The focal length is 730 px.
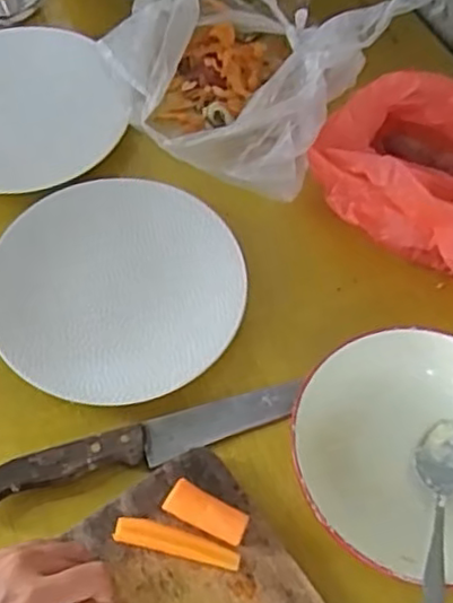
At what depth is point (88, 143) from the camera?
2.063ft

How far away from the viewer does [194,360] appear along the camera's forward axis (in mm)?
533

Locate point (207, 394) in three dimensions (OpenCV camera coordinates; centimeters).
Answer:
(-1.6, 7.1, 55.2)

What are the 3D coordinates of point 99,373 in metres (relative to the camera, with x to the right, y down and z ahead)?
(-0.093, 0.052, 0.526)

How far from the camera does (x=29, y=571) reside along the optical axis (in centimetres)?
40.5

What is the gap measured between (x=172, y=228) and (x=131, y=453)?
183mm

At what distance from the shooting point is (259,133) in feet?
1.906

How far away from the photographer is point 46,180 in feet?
2.033

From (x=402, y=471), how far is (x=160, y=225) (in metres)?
0.262

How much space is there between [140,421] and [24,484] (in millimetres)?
93

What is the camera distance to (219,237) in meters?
0.580

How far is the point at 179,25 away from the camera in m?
0.600

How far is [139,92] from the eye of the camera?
2.054 feet

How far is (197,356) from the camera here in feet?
1.753

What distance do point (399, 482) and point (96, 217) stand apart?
31.1cm

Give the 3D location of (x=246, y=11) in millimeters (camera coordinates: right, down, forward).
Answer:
(17, -276, 705)
